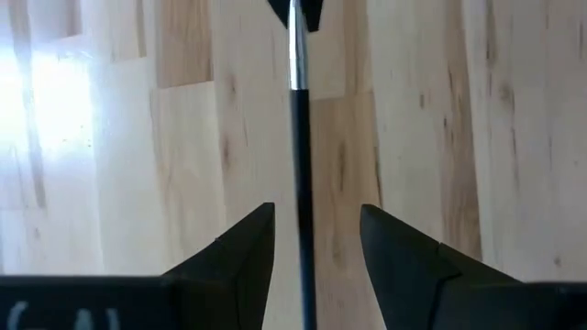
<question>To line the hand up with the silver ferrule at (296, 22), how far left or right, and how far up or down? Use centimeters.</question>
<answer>1.0 cm left and 6.6 cm up, roughly.</answer>
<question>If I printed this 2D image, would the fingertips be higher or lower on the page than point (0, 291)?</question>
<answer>The fingertips are higher in the 2D image.</answer>
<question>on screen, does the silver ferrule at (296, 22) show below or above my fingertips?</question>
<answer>In the photo, the silver ferrule at (296, 22) is above the fingertips.</answer>
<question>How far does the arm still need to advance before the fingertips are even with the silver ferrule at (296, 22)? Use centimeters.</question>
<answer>0.6 cm forward.</answer>
